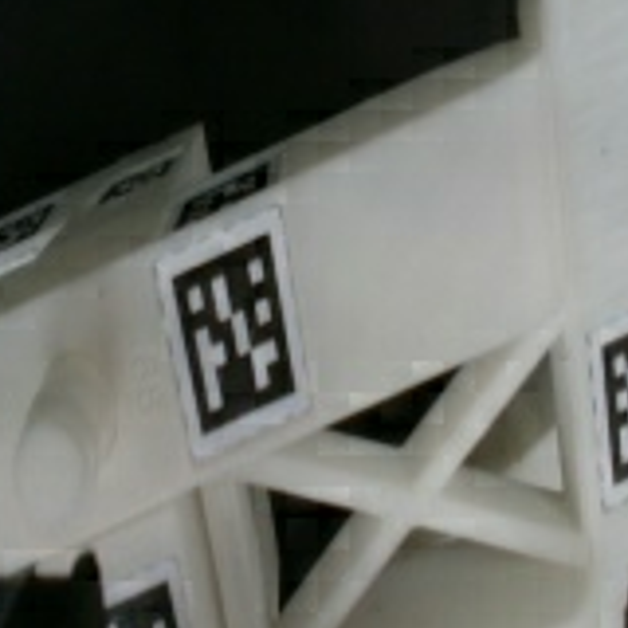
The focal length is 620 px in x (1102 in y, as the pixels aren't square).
<question>How far back from the lens is the cross brace near (429, 488)? Answer in a sentence.</question>
<answer>The cross brace near (429, 488) appears at a camera distance of 13.5 centimetres.</answer>
<question>distance from camera to pixel (571, 406)? Tell me briefly.</question>
<answer>From the lens, pixel (571, 406) is about 13.8 centimetres away.</answer>
<question>how far away is the chair near (390, 292) from the camera in this shot
Answer in a sentence.</question>
<answer>Seen from the camera, the chair near (390, 292) lies at a depth of 12.2 centimetres.</answer>
